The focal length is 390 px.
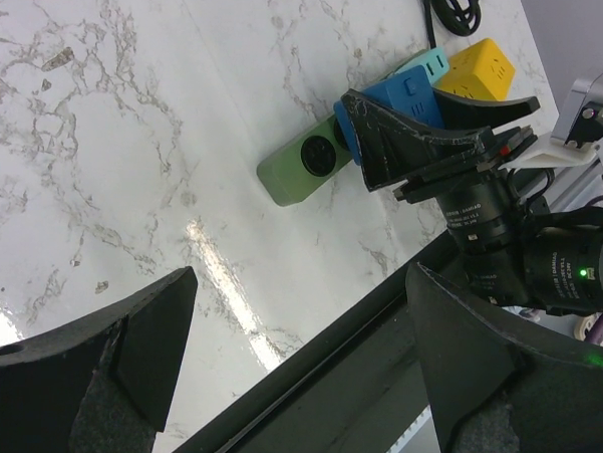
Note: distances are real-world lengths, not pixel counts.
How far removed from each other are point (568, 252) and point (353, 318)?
20.9 cm

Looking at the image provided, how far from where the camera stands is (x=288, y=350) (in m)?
0.360

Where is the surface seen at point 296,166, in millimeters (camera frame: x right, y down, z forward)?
(-4, -52, 339)

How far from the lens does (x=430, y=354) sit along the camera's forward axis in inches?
4.74

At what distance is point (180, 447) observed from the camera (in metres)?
0.309

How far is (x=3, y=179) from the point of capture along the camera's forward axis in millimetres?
264

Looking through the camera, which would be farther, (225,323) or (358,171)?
(358,171)

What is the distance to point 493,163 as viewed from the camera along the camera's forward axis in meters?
0.254

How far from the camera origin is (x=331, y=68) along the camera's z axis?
0.405 m

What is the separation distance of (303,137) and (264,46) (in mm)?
101

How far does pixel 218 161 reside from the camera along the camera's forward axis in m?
0.339

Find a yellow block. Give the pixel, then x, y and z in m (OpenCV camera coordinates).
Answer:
(484, 71), at (0.204, -0.173, 0.436)

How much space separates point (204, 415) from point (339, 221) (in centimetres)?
21.3

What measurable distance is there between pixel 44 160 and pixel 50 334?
0.239m

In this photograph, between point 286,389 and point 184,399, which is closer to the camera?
point 184,399

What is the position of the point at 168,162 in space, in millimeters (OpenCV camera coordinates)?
(-108, -52, 318)

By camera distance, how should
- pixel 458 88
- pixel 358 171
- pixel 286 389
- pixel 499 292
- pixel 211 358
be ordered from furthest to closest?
pixel 458 88
pixel 358 171
pixel 286 389
pixel 211 358
pixel 499 292

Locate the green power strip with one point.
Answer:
(298,171)

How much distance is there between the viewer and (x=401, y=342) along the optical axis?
16.68 inches
